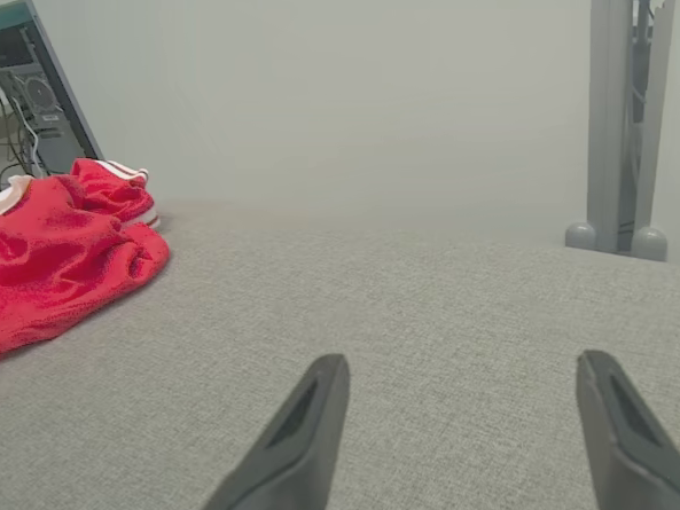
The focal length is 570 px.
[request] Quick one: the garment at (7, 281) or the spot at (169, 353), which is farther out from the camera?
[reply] The garment at (7, 281)
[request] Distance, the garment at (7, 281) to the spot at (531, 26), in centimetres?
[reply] 50.6 cm
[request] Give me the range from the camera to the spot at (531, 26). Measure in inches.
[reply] 22.7 in
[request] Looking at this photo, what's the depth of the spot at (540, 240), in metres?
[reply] 0.692 m
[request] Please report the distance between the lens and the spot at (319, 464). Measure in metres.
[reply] 0.083 m
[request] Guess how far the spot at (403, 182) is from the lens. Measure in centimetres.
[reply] 79.0 cm
